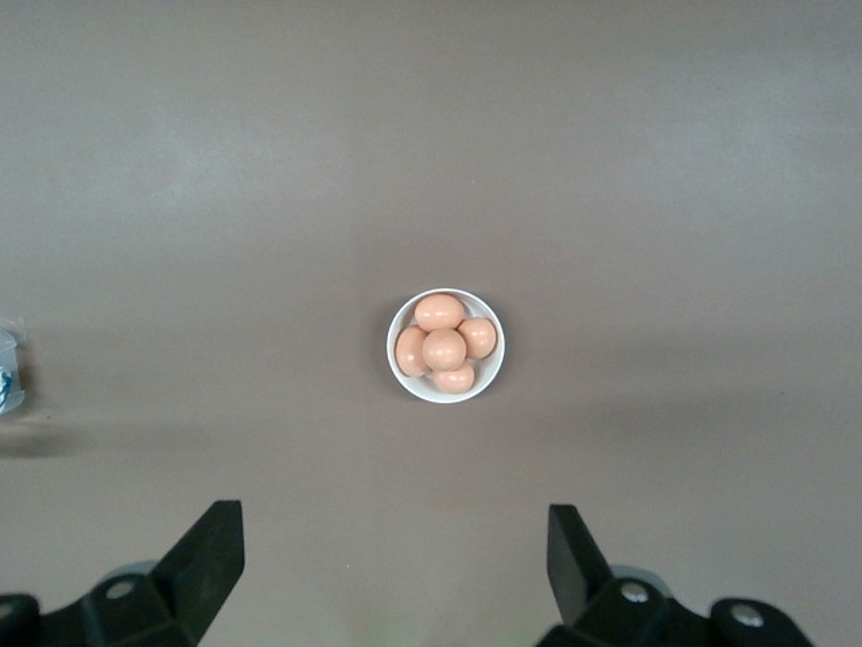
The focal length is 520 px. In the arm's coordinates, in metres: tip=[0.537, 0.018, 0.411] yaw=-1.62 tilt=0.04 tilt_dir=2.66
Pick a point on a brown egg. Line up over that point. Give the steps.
Brown egg: pixel (445, 349)
Where the gripper would land: (426, 328)
Gap right in the picture ≈ 0.019 m
Gap up in the picture ≈ -0.017 m
Picture right, in the arm's axes = (cos(yaw), sin(yaw)) = (cos(-1.62), sin(-1.62)) = (-0.049, -0.999)
Picture up, in the arm's axes = (-sin(yaw), cos(yaw)) = (0.999, -0.049)
Move = gap right × picture right + gap up × picture up = 0.019 × (-0.049, -0.999) + (-0.017) × (0.999, -0.049) = (-0.018, -0.018) m
Goal = tip + move = (0.537, 0.018) + (-0.018, -0.018) = (0.519, 0.000) m
Distance to move = √((-0.018)² + (-0.018)²) = 0.025 m
Already lined up (within 0.02 m)? 0.025 ≥ 0.02, so no
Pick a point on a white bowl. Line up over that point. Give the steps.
White bowl: pixel (423, 387)
Where the gripper would land: (426, 328)
Gap right in the picture ≈ -0.004 m
Gap up in the picture ≈ -0.064 m
Picture right, in the arm's axes = (cos(yaw), sin(yaw)) = (cos(-1.62), sin(-1.62)) = (-0.049, -0.999)
Picture up, in the arm's axes = (-sin(yaw), cos(yaw)) = (0.999, -0.049)
Move = gap right × picture right + gap up × picture up = -0.004 × (-0.049, -0.999) + (-0.064) × (0.999, -0.049) = (-0.064, 0.007) m
Goal = tip + move = (0.537, 0.018) + (-0.064, 0.007) = (0.473, 0.025) m
Distance to move = √((-0.064)² + 0.007²) = 0.064 m
Already lined up (within 0.02 m)? 0.064 ≥ 0.02, so no
